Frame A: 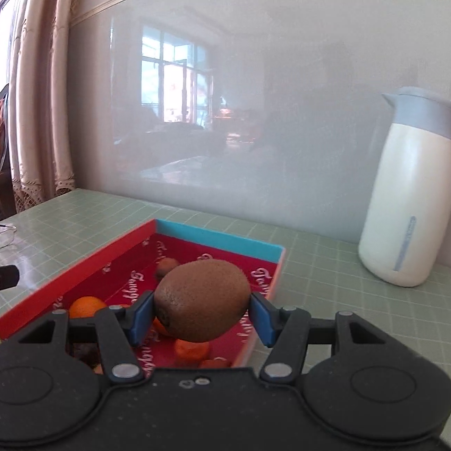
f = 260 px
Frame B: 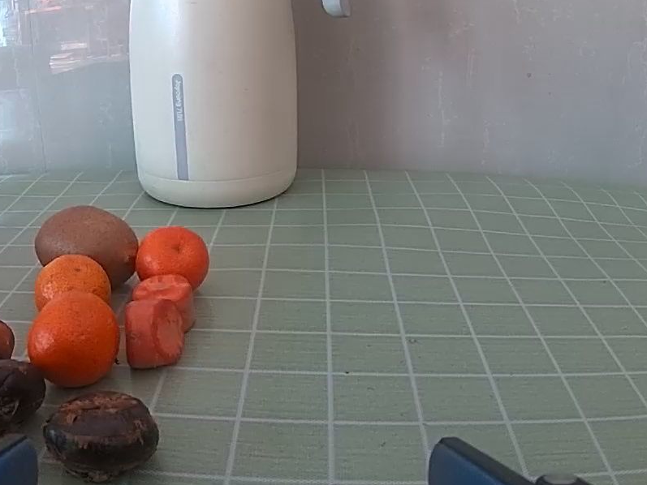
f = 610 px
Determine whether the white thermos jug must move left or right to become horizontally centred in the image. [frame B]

right

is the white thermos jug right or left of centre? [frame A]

right

